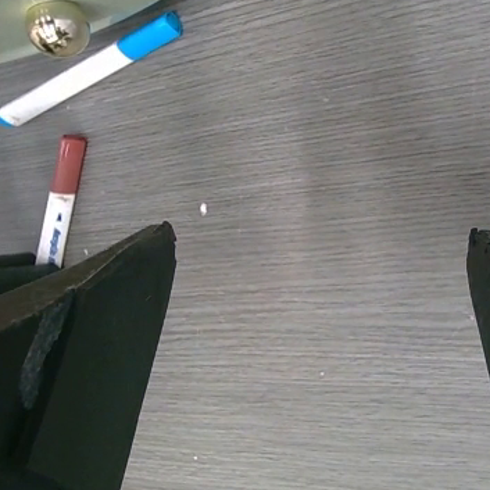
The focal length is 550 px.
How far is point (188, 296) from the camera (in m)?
0.27
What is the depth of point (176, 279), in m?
0.28
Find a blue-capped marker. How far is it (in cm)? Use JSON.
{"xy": [163, 29], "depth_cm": 25.0}
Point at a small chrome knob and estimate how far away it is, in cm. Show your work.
Location: (57, 27)
Opposite edges: (27, 29), (89, 29)
Size in the image = 89 - 27 = 62 px
Physical size ≈ 2.2 cm
Distance = focal length × physical size / size in the image = 550 × 2.2 / 62 = 19.5 cm
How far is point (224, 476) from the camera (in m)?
0.28
